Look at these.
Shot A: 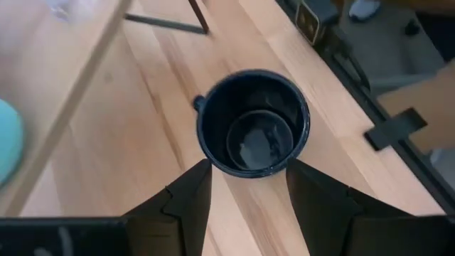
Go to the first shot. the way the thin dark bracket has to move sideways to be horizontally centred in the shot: right.
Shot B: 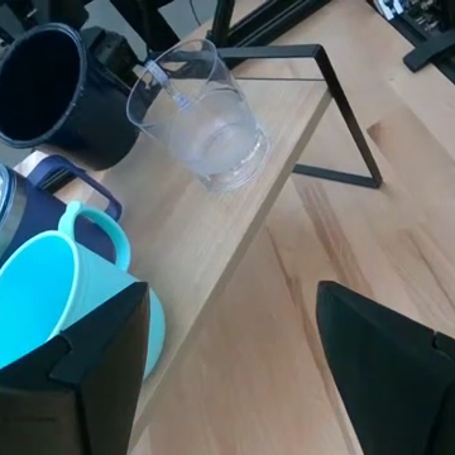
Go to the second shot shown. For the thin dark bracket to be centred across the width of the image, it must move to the left.
